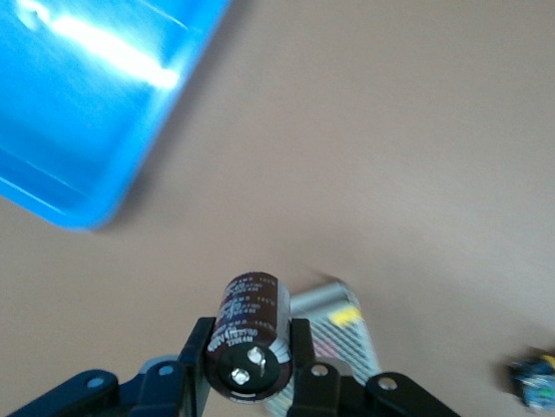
**Question:** Before the grasp: does the capacitor at x=247, y=359 fit within a 0.04 metres grip aperture?
**Answer:** Yes

**Question:** how long the capacitor at x=247, y=359 is in m? Tell me briefly.
**Answer:** Looks like 0.053 metres.

**Question:** The blue tray at x=76, y=55 to the capacitor at x=247, y=359, how far in m? Tell me briefly.
**Answer:** ~0.299 metres

**Question:** What depth does the camera see the blue tray at in m? Tell me briefly.
**Answer:** I'd say 0.317 metres.

